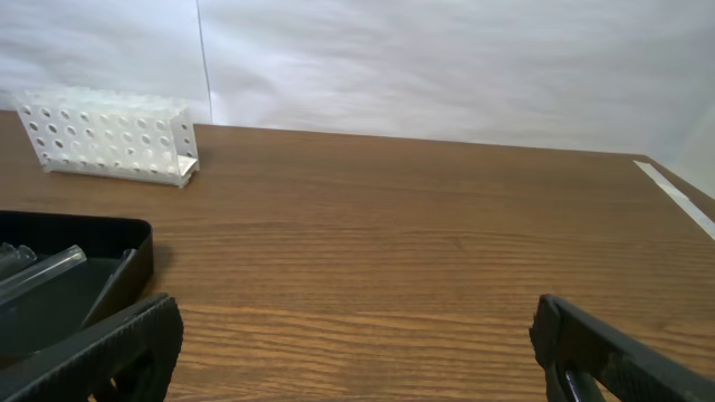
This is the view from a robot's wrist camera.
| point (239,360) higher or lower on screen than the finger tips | lower |
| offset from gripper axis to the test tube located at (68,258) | left: 25.8cm, down: 12.1cm |
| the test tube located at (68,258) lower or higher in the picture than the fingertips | higher |
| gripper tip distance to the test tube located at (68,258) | 33.8cm |
